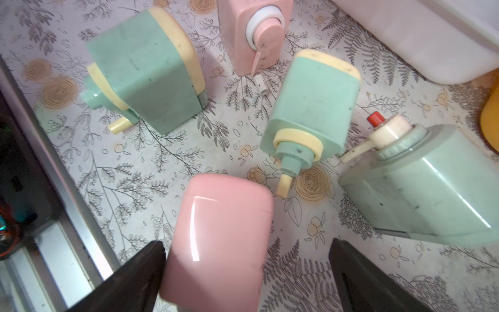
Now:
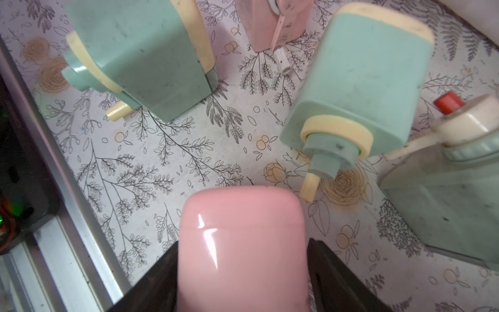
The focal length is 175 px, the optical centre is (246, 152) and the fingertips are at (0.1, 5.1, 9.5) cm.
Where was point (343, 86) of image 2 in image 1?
[299, 108]
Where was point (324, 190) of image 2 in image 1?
[296, 189]
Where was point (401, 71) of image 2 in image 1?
[338, 98]
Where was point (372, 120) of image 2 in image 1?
[319, 132]
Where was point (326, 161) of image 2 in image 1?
[291, 162]
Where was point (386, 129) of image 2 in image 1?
[329, 138]
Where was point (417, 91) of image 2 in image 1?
[350, 111]
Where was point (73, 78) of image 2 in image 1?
[90, 99]
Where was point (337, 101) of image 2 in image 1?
[295, 119]
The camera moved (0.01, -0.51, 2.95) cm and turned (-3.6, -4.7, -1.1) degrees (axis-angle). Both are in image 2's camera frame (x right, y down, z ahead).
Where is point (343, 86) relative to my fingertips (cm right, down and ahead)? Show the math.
In image 1: (299, 108)
Lens distortion: small
With the camera's turn undone = (299, 108) rotated by (3.6, 4.7, 1.1) degrees = (317, 96)
Shift in x = 317 − 343 = -26 px
Pixels from centre = 317 − 246 = 71 px
Depth = (focal length × move right − pixels from centre × move ahead) / shift = (175 × 0.01 − 71 × 2.95) / (-26) = (1.75 − 209.45) / (-26) = -207.7 / (-26) = 8.0 cm
Right of the camera ≈ 4.4 cm
Down from the camera ≈ -2.8 cm
Offset = (right, down, depth) − fingertips = (4.4, -2.8, 8.0) − (0.1, 5.1, 9.5) = (4.3, -7.9, -1.5) cm
If I closed now, would that point be between the fingertips? no
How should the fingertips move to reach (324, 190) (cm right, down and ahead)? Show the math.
In image 1: (296, 189)
Lens distortion: small
With the camera's turn undone = (296, 189) rotated by (3.6, 4.7, 1.1) degrees = (311, 180)
Shift in x = 311 − 324 = -13 px
Pixels from centre = 311 − 246 = 65 px
Depth = (focal length × move right − pixels from centre × move ahead) / shift = (175 × 0.01 − 65 × 2.95) / (-13) = (1.75 − 191.75) / (-13) = -190 / (-13) = 14.6 cm
Right of the camera ≈ 6.5 cm
Down from the camera ≈ 2.9 cm
Offset = (right, down, depth) − fingertips = (6.5, 2.9, 14.6) − (0.1, 5.1, 9.5) = (6.4, -2.2, 5.1) cm
If I closed now, would that point be between the fingertips? no
